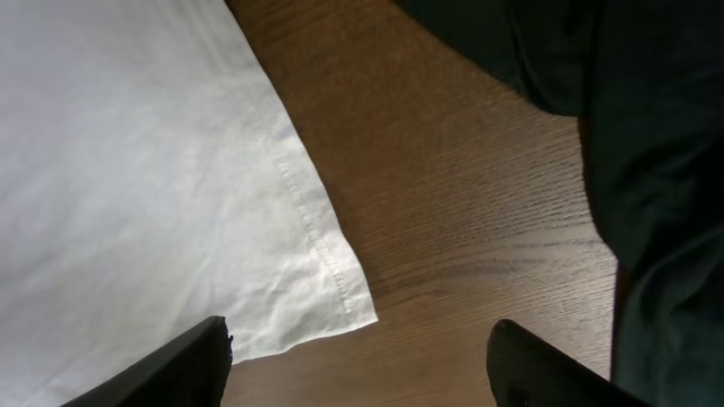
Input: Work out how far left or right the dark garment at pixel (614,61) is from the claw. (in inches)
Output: 4.7 inches right.
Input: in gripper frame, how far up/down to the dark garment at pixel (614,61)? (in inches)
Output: 2.4 inches up.
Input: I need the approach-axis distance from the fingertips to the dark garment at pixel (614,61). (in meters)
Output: 0.111 meters.
